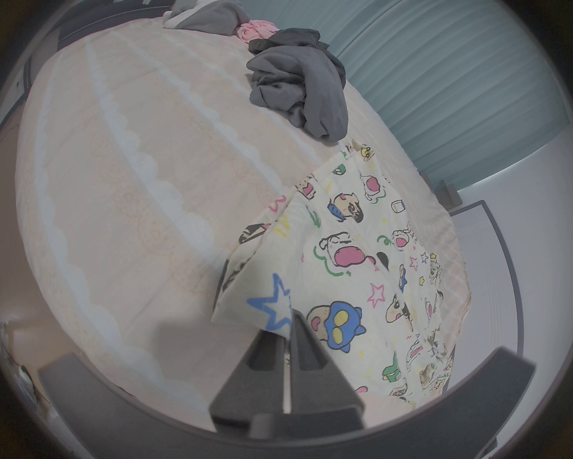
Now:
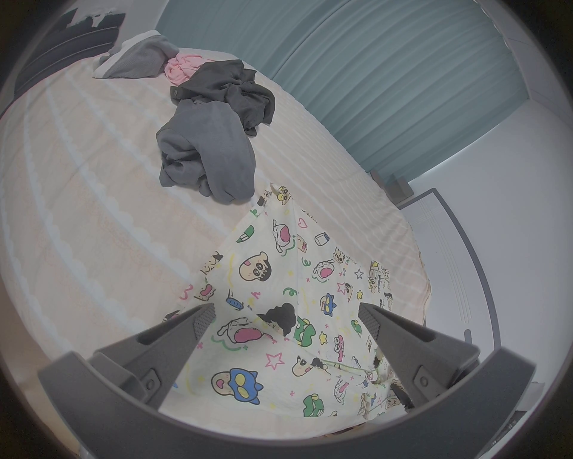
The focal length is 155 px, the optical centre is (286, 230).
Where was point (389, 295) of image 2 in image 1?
[441, 293]
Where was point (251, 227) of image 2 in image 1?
[342, 165]
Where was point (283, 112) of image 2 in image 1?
[346, 93]
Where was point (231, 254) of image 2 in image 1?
[328, 181]
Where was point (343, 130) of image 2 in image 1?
[397, 125]
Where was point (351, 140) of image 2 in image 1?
[405, 136]
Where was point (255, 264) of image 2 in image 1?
[348, 203]
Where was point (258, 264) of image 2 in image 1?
[350, 204]
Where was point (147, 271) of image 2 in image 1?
[228, 164]
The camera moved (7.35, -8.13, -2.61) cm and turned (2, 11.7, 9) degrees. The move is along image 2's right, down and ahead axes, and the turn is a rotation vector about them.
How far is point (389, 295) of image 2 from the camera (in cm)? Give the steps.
In image 1: (441, 293)
Lens distortion: too large to triangulate
Depth ≈ 42.2 cm
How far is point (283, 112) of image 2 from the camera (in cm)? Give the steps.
In image 1: (346, 93)
Lens distortion: too large to triangulate
Depth ≈ 60.9 cm
